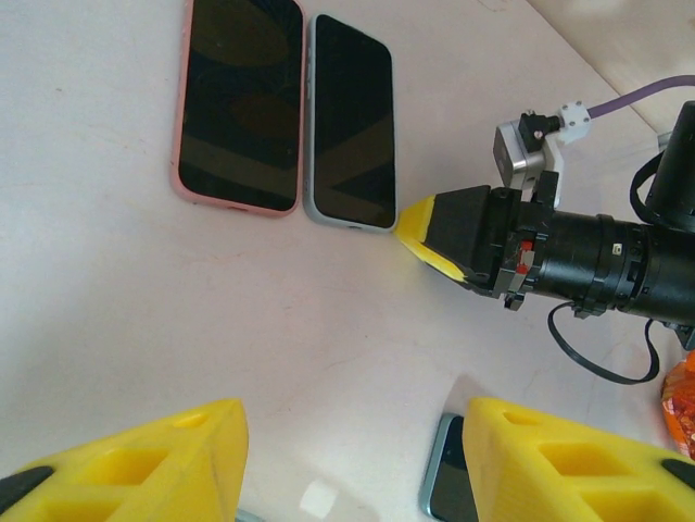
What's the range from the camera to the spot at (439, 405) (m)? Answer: Roughly 0.315 m.
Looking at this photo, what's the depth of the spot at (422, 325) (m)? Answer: 0.318 m, roughly.
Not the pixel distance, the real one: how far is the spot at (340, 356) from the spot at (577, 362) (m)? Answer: Straight line: 0.306 m.
